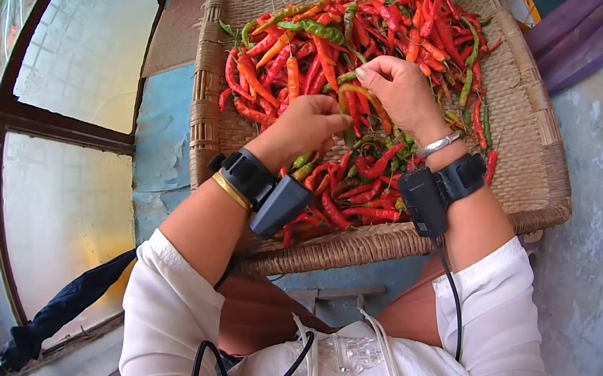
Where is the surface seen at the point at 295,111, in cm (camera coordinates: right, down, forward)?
(-0.7, -8.2, 25.2)

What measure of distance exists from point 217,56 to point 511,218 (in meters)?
0.494

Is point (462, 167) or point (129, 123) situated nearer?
point (462, 167)

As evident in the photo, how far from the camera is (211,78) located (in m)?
0.321

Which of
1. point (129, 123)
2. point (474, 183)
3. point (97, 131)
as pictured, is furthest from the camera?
point (129, 123)

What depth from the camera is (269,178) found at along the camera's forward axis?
24.9 cm

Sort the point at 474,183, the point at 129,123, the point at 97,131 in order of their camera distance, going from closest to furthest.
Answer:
the point at 474,183, the point at 97,131, the point at 129,123

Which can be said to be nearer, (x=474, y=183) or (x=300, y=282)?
(x=474, y=183)

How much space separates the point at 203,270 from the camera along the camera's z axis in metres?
0.232

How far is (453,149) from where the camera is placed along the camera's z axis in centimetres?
19.9

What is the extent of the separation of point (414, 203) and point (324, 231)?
6.99 inches

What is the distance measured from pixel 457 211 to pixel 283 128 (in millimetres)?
197

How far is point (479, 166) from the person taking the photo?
0.635ft

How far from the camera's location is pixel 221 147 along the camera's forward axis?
32.2 cm

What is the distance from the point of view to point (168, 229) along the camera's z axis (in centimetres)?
21.3

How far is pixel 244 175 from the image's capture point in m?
0.233

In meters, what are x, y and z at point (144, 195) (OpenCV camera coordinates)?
(-0.575, 0.034, 0.758)

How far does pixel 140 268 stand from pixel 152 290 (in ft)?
0.089

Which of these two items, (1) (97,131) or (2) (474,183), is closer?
(2) (474,183)

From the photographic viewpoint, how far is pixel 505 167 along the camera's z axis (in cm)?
31.6

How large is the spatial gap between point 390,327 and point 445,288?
152 mm

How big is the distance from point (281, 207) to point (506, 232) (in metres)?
0.237

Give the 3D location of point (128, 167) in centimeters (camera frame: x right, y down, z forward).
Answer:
(-65.6, -6.9, 74.9)
